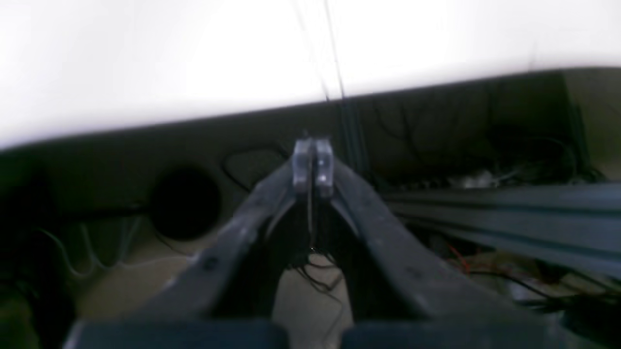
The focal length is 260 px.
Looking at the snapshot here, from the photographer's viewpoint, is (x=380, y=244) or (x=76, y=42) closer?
(x=380, y=244)

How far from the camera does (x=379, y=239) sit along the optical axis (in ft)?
0.22

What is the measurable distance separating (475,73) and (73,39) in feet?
0.83

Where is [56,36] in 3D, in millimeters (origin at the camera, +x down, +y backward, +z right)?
(-83, -152, -153)

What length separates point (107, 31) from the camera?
15.3 cm

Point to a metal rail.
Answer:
(509, 208)

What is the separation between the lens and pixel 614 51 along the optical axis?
189mm

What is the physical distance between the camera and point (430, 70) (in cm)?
17.6

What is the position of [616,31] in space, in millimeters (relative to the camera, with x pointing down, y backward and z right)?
(-107, -187, 221)

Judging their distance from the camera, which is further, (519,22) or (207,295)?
(519,22)

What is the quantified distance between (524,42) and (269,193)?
0.702 ft

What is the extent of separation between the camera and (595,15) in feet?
0.61

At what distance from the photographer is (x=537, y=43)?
185 millimetres

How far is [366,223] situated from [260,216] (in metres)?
0.03

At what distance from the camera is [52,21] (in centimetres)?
15.0

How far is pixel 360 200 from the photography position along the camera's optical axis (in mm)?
82

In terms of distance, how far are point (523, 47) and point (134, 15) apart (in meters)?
0.26
